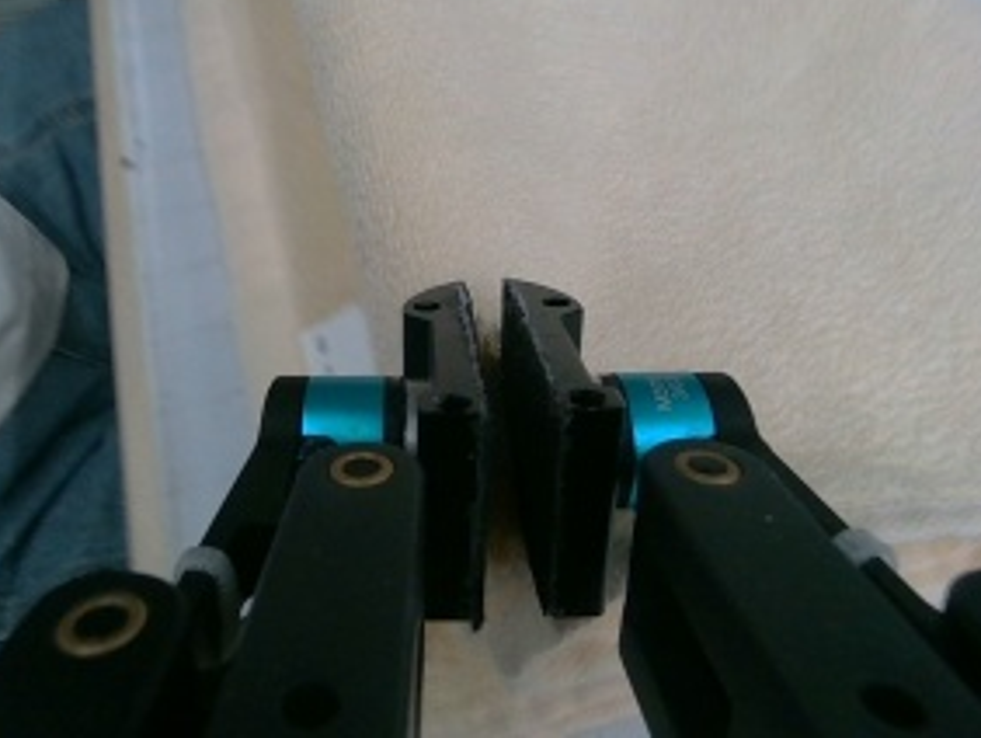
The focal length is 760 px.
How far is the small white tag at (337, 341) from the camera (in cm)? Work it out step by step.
True span ≈ 1.7 cm
Edge pixels: (300, 341), (370, 341)
Span in pixels = 370 − 300 = 70 px
Distance = focal length × true span / span in pixels = 760 × 1.7 / 70 = 18.5 cm
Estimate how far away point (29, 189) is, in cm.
32.2
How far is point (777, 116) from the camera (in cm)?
21.2
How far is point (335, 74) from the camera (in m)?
0.230
